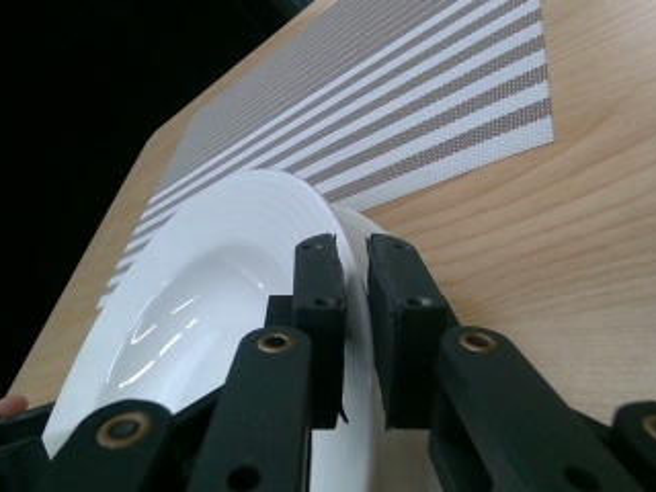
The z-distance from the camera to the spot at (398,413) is 80 millimeters.
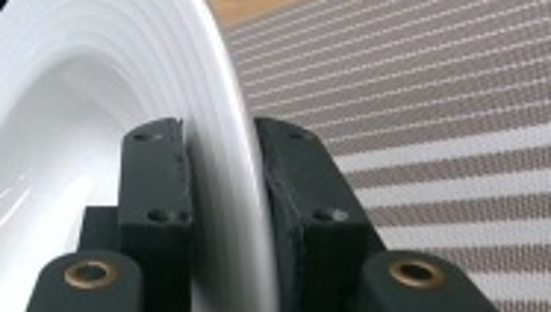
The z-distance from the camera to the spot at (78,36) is 169 millimeters.
